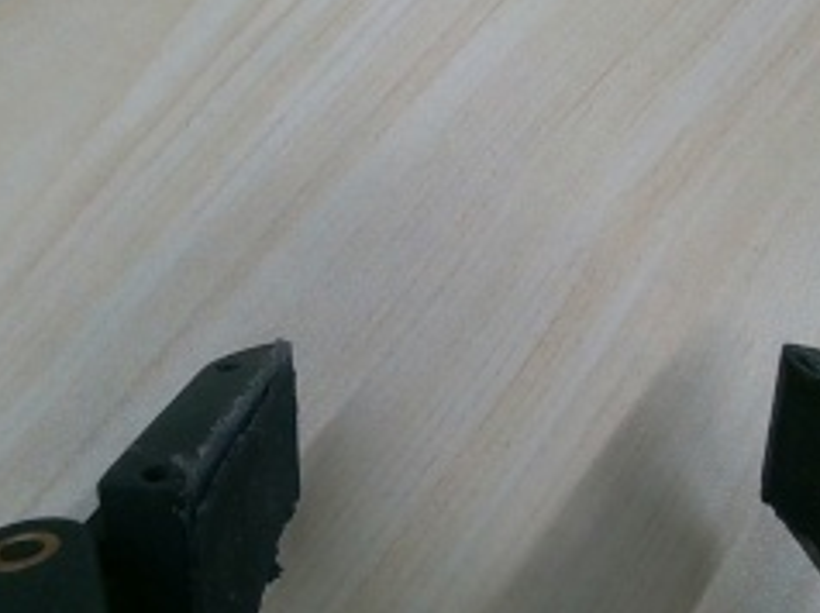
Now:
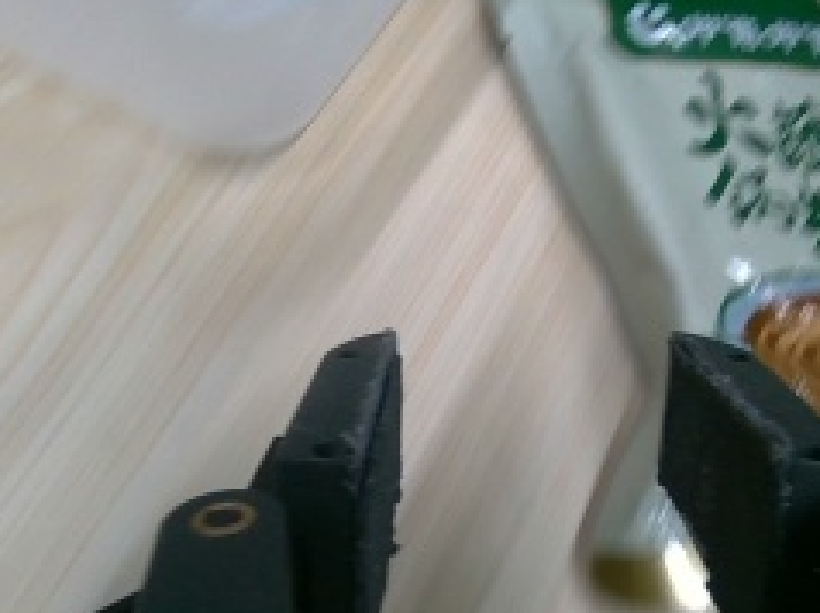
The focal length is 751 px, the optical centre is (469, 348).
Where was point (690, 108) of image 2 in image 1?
out of view
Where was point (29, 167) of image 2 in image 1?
out of view
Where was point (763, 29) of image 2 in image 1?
out of view
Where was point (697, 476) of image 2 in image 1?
on the gripper
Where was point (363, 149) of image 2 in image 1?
out of view
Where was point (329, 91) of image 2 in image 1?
out of view
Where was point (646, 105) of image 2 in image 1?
out of view
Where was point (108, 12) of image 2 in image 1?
out of view
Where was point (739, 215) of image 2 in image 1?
out of view
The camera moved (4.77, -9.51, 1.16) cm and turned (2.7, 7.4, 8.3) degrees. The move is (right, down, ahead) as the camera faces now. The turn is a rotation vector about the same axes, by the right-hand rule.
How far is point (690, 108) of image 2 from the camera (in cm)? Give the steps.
Same point in image 1: out of view, so can't triangulate
Depth by eye ≈ 18.5 cm
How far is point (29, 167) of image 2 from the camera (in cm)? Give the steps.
Same point in image 1: out of view, so can't triangulate
Depth by eye ≈ 16.6 cm
